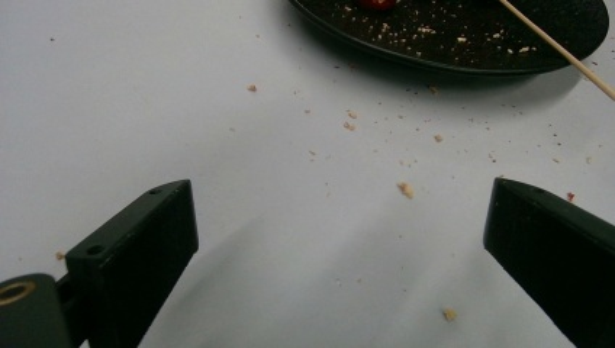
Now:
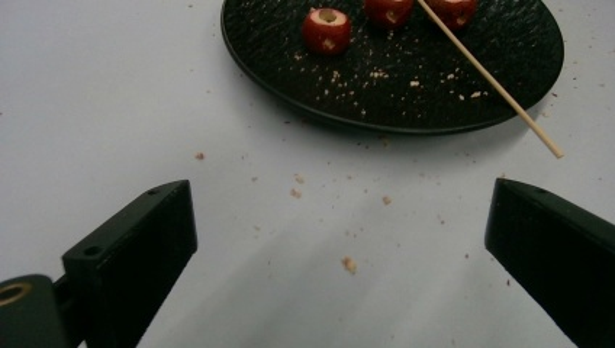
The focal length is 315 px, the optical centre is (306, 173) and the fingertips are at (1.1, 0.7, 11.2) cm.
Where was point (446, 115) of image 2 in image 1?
[498, 62]
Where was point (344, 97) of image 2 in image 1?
[397, 43]
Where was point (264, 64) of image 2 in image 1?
[318, 8]
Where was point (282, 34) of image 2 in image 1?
out of view
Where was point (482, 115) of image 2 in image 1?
[534, 63]
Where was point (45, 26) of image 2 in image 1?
out of view
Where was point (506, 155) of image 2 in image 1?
[552, 110]
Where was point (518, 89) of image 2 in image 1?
[566, 46]
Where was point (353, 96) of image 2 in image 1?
[404, 43]
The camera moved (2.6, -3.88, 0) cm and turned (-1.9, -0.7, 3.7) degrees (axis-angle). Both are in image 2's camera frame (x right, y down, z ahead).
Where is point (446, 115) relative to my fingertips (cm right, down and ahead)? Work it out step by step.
In image 1: (498, 62)
Lens distortion: small
Corrected for the turn = (498, 62) rotated by (1.9, 0.7, -3.7) degrees = (498, 37)
Shift in y = 37 − 115 = -78 px
Pixels from centre = 37 − 173 = -136 px
Depth = (focal length × move down − pixels from centre × move ahead) ÷ shift = (315 × (-3.88) − (-136) × 0) ÷ (-78) = (-1222.2 − 0) ÷ (-78) = -1222.2 ÷ (-78) = 15.7 cm
Right of the camera = (x − centre x) × depth ÷ focal length = (446 − 306) × 15.7 ÷ 315 = 7.0 cm
Down from the camera = (y − centre y) × depth ÷ focal length = (115 − 173) × 15.7 ÷ 315 = -2.9 cm
From the fingertips = (right, down, depth) − fingertips = (7.0, -2.9, 15.7) − (1.1, 0.7, 11.2) = (5.9, -3.6, 4.5) cm
Between the fingers? no
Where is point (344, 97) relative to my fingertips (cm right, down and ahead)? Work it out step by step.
In image 1: (397, 43)
Lens distortion: small
Corrected for the turn = (397, 43) rotated by (1.9, 0.7, -3.7) degrees = (393, 24)
Shift in y = 24 − 97 = -73 px
Pixels from centre = 24 − 173 = -149 px
Depth = (focal length × move down − pixels from centre × move ahead) ÷ shift = (315 × (-3.88) − (-149) × 0) ÷ (-73) = (-1222.2 − 0) ÷ (-73) = -1222.2 ÷ (-73) = 16.7 cm
Right of the camera = (x − centre x) × depth ÷ focal length = (344 − 306) × 16.7 ÷ 315 = 2.0 cm
Down from the camera = (y − centre y) × depth ÷ focal length = (97 − 173) × 16.7 ÷ 315 = -4.0 cm
From the fingertips = (right, down, depth) − fingertips = (2.0, -4.0, 16.7) − (1.1, 0.7, 11.2) = (0.9, -4.7, 5.5) cm
Between the fingers? no
